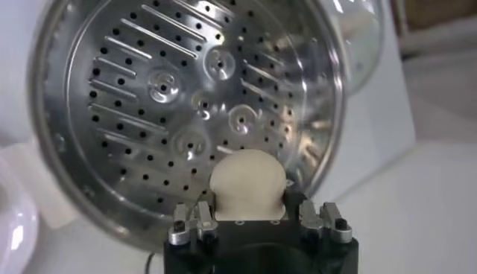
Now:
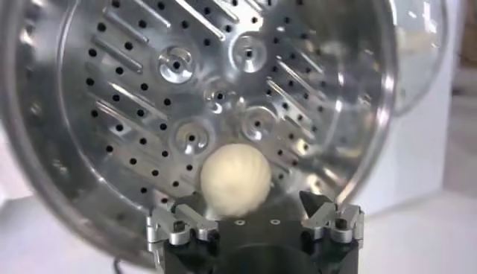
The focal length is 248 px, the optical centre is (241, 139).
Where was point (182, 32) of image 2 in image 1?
[162, 60]
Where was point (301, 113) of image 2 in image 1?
[275, 102]
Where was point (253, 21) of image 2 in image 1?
[217, 38]
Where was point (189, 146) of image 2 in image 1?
[190, 152]
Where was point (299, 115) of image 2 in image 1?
[275, 104]
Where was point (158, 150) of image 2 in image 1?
[164, 162]
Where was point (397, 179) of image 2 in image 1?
[377, 142]
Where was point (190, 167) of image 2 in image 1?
[195, 170]
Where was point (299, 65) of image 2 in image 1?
[264, 63]
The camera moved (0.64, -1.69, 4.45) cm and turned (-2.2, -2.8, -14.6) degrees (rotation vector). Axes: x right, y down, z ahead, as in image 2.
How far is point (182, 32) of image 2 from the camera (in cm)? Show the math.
Same point in image 1: (162, 60)
Lens distortion: small
With the camera's turn undone = (162, 60) rotated by (2.2, 2.8, 14.6) degrees = (198, 35)
Parallax in x = 198 - 182 = 16 px
Pixels from centre = 198 - 241 = -43 px
Depth = (focal length * move right - pixels from centre * move ahead) / parallax = (248 * 0.64 - (-43) * 4.45) / 16 = (158.72 - (-191.35)) / 16 = 350.07 / 16 = 21.9 cm
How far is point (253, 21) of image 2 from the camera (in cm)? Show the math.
Same point in image 1: (217, 38)
Lens distortion: small
With the camera's turn undone = (217, 38) rotated by (2.2, 2.8, 14.6) degrees = (257, 26)
Parallax in y = 26 - 21 = 5 px, too small to triangulate
Depth by eye ~ 24.3 cm
